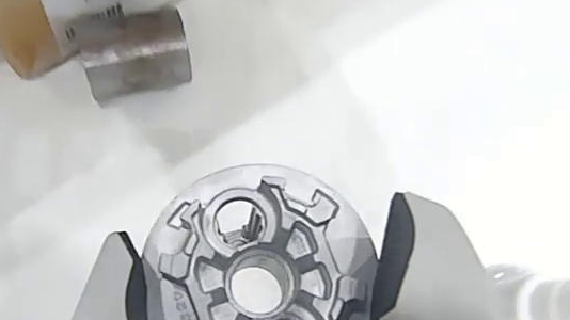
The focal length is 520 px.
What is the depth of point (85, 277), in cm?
25.0
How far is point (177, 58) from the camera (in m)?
0.255
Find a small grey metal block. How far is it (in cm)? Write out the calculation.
Position in the image: (136, 51)
Edges: (81, 64), (186, 39)
Span in the image = sqrt((186 - 81)**2 + (64 - 39)**2) = 108 px
Real span ~ 5.1 cm
Distance = focal length * real span / span in the image = 520 * 5.1 / 108 = 24.6 cm
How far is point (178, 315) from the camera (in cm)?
11.3
